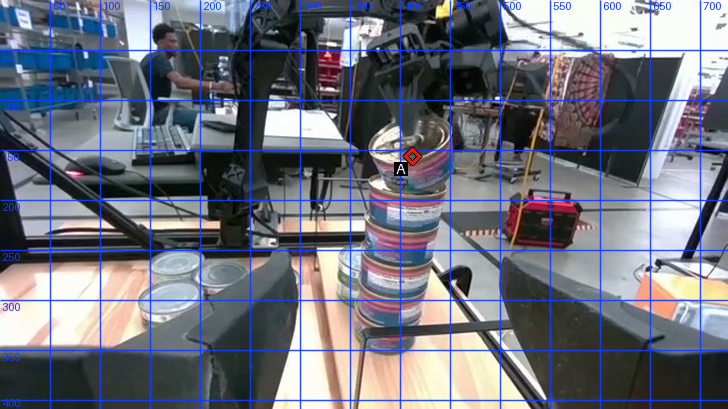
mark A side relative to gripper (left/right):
right
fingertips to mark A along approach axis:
11 inches
